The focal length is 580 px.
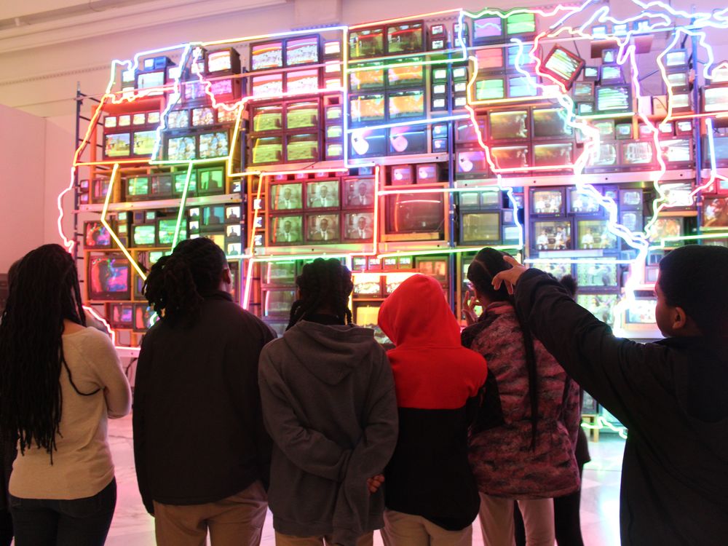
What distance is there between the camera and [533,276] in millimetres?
1389

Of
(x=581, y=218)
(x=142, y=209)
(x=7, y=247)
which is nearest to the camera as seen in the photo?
(x=581, y=218)

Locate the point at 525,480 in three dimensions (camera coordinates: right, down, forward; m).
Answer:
(0.54, 0.69, 1.92)

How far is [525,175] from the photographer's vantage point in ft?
17.9

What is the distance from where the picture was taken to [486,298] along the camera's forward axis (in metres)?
2.09

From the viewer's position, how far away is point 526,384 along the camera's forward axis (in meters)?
1.94

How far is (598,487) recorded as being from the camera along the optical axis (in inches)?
158

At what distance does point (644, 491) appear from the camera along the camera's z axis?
118cm

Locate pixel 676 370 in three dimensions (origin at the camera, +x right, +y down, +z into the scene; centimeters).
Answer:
(60, 19, 110)

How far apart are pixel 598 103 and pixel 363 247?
2.59 meters

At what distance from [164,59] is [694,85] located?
5.74 metres

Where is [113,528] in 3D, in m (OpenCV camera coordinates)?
(-1.49, 1.52, 3.44)

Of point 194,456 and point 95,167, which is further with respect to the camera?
point 95,167

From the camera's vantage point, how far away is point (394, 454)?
1.80 meters

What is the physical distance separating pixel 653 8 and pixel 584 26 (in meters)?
2.10

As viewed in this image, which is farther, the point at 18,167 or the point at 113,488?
the point at 18,167

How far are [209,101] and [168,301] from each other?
530 cm

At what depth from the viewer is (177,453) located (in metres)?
1.78

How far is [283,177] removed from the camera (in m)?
6.33

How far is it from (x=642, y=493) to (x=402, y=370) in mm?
784

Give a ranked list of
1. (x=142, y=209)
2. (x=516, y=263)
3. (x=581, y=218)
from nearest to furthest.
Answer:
1. (x=516, y=263)
2. (x=581, y=218)
3. (x=142, y=209)

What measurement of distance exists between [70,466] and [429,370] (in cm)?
114
